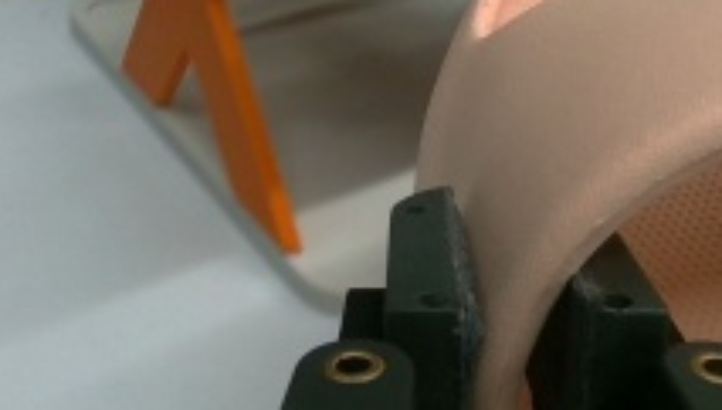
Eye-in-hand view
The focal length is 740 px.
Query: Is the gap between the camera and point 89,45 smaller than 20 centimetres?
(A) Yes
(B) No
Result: B
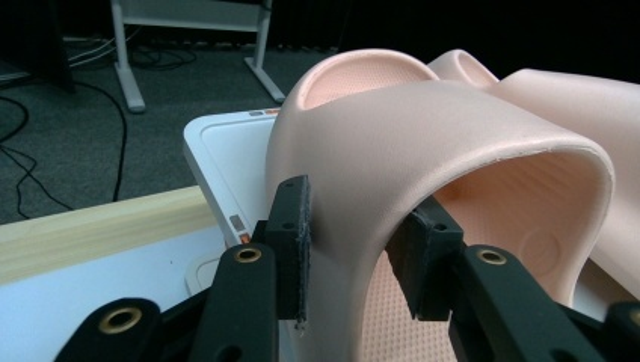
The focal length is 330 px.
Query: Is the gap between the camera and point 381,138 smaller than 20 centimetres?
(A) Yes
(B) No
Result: A
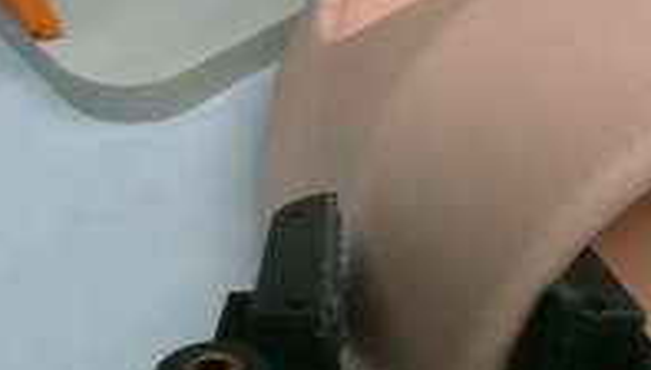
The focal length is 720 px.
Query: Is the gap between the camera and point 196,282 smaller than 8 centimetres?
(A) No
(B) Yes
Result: A
